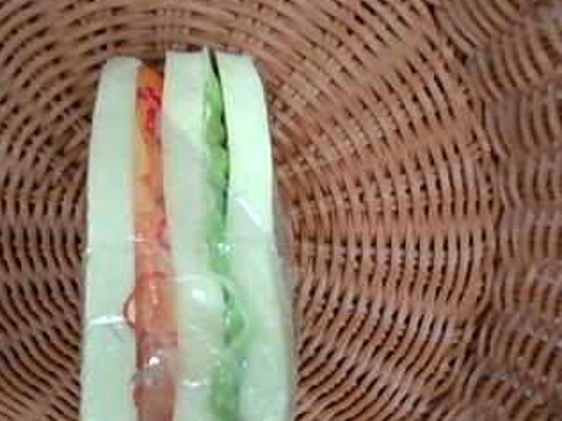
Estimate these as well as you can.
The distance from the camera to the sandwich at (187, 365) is 14.6 cm.
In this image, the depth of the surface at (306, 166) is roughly 23.3 cm.
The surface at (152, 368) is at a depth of 14.6 cm.
